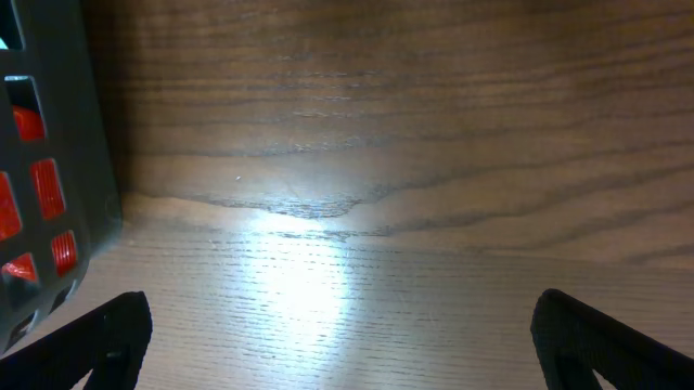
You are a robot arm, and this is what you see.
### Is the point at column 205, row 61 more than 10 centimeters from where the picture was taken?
Yes.

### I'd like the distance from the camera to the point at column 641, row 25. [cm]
14.9 centimeters.

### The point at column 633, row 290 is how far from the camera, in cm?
18.4 centimeters.

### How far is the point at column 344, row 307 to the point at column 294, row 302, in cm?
3.2 centimeters.

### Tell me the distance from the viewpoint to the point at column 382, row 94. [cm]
17.4 centimeters.

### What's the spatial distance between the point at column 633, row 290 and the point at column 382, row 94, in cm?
16.8 centimeters.

